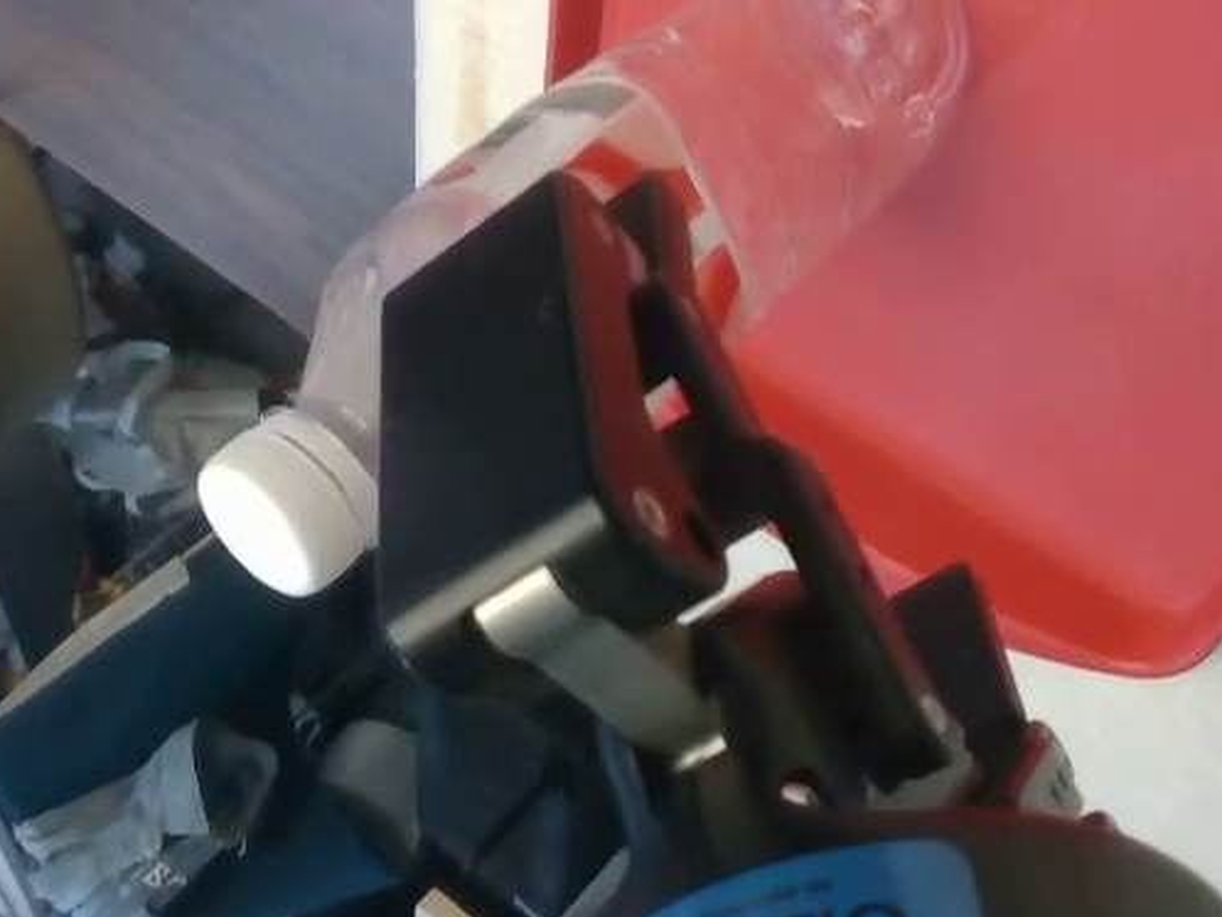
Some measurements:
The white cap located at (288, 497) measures 3.1 centimeters across.
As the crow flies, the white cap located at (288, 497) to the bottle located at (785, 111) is 14.8 centimeters.
